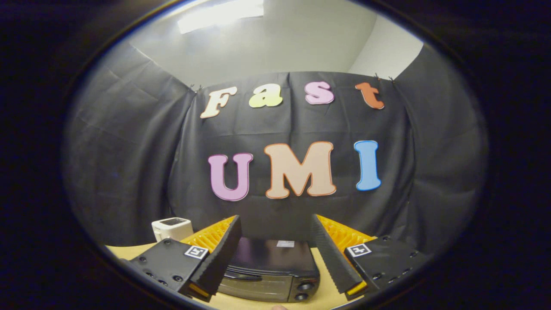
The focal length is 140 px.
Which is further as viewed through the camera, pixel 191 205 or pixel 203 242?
pixel 191 205

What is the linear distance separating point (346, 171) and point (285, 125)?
16.95 inches

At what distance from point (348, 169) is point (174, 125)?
1.234 m

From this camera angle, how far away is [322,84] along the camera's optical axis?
802mm

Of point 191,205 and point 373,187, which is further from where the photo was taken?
point 191,205

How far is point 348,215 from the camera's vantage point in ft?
2.030

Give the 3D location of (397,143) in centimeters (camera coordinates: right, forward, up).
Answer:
(72.1, 61.7, 11.9)

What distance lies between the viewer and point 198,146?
0.824 m

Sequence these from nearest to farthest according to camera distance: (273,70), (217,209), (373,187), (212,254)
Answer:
(212,254) < (373,187) < (217,209) < (273,70)

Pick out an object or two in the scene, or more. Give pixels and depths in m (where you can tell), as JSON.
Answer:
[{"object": "toaster oven", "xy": [269, 273]}, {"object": "glass door", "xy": [254, 287]}, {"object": "counter", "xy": [324, 280]}, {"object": "white toaster", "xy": [171, 228], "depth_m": 0.378}]

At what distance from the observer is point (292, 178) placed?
2.240 ft

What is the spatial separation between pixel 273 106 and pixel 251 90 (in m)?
0.287

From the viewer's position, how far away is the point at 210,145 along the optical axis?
2.663 ft

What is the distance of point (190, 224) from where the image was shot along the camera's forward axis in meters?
0.537

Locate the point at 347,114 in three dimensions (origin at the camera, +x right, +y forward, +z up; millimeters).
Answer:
(407, 720, 314)

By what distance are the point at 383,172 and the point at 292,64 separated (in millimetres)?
2054

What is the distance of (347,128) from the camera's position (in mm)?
701

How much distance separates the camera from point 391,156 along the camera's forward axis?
2.041 feet
